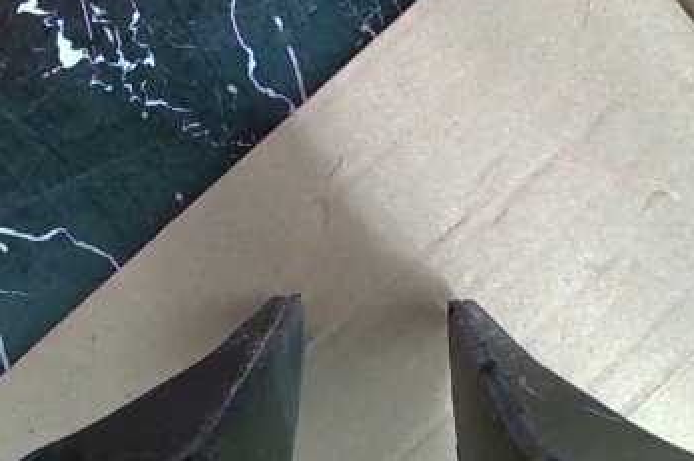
quick check: the cardboard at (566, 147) left or right of the tool tip Answer: Right
How far forward of the tool tip is the cardboard, along the tool axis? Report lengths in inches. Answer: 1.1 inches
